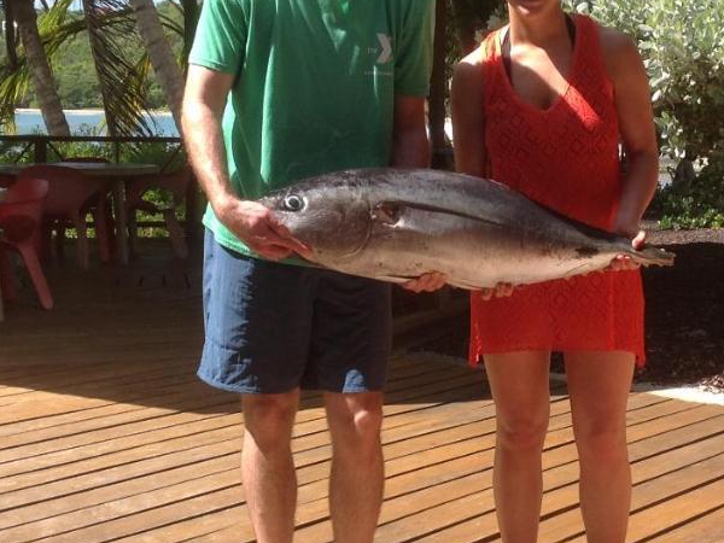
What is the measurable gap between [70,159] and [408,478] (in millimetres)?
8305

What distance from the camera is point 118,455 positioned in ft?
17.0

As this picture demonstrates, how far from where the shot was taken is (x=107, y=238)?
1105 centimetres

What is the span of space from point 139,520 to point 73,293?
17.0 ft

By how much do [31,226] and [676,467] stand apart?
470cm

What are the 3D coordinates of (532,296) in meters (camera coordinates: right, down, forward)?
(0.39, 0.06, 3.11)

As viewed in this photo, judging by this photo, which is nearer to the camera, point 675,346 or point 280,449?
point 280,449

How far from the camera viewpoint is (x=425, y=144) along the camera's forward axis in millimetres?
3133

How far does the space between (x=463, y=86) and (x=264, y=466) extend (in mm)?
978

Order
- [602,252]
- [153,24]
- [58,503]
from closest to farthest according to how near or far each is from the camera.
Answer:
[602,252], [58,503], [153,24]

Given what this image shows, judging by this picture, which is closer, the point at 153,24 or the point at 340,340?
the point at 340,340

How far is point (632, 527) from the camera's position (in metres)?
4.26

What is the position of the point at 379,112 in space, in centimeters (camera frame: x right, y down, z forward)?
(4, -35, 303)

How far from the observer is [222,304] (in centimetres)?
306

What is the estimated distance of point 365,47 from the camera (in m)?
2.99

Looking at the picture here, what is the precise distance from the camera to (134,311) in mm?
8594

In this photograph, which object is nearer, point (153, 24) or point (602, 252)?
point (602, 252)

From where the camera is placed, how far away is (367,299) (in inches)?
123

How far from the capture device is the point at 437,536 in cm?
417

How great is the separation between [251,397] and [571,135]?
93 centimetres

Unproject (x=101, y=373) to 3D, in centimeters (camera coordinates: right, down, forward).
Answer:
(-124, 48, 668)

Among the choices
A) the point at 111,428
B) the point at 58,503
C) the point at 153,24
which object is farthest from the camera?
the point at 153,24

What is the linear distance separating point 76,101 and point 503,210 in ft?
127
